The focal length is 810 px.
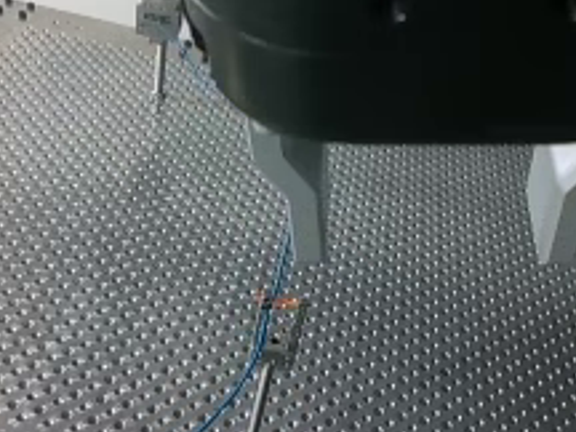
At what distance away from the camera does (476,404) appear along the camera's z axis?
2.316 ft

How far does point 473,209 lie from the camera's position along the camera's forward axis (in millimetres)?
938

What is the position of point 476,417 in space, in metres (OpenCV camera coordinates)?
(0.163, 0.175, 0.693)

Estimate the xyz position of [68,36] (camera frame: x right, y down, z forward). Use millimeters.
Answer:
(-285, -235, 1094)

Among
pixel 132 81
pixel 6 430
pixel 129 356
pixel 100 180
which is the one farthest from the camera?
pixel 132 81

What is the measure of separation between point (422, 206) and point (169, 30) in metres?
0.350

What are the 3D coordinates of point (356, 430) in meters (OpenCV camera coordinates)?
(0.056, 0.176, 0.665)

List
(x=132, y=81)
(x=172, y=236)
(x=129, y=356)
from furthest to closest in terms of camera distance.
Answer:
(x=132, y=81), (x=172, y=236), (x=129, y=356)

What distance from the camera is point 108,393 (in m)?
0.659

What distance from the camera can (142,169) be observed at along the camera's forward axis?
89.5 cm

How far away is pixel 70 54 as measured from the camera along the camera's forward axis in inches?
41.69

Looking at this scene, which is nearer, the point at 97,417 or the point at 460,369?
the point at 97,417

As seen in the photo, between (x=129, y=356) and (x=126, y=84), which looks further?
(x=126, y=84)

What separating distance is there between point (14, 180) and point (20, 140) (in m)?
0.072

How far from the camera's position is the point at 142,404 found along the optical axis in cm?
65.6

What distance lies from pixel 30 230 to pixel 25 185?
7.0 centimetres

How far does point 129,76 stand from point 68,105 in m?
0.103

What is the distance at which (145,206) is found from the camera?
0.845m

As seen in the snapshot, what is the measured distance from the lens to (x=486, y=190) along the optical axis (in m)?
0.974

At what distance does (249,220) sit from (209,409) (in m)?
0.248

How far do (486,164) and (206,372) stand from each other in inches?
19.76

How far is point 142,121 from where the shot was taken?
0.967 m

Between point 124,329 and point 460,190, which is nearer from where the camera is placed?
point 124,329
